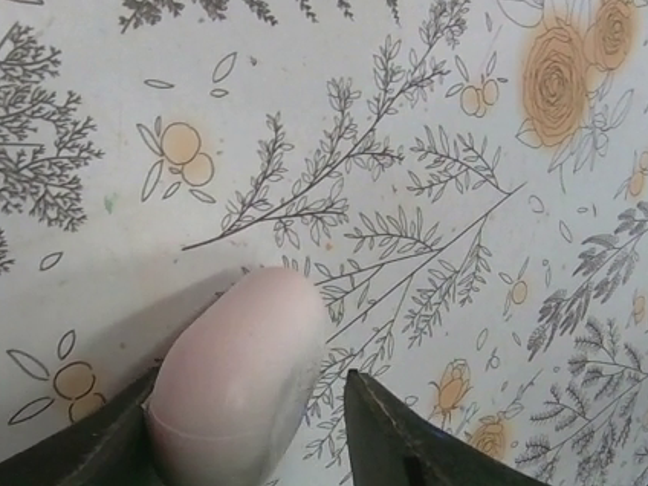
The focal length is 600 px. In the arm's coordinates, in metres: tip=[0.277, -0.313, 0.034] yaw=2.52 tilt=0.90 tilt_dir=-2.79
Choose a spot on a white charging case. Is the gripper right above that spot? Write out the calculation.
White charging case: pixel (265, 343)
Spot straight below the gripper: (227, 369)
Gap right in the image ≈ -0.012 m (as if seen from straight overhead; perspective puts the point's pixel right of the landing spot)
Gap up in the image ≈ 0.016 m
Image right, in the arm's axes = (cos(yaw), sin(yaw)) = (cos(2.52), sin(2.52)) = (-0.813, 0.582)
Image up, in the arm's axes = (-sin(yaw), cos(yaw)) = (-0.582, -0.813)
Move = gap right × image right + gap up × image up = -0.012 × (-0.813, 0.582) + 0.016 × (-0.582, -0.813) = (0.000, -0.020) m
Goal = tip + move = (0.277, -0.313) + (0.000, -0.020) = (0.277, -0.333) m
Distance to move = √(0.000² + (-0.020)²) = 0.02000 m
Lined up (within 0.02 m)? 0.02000 ≥ 0.02, so no
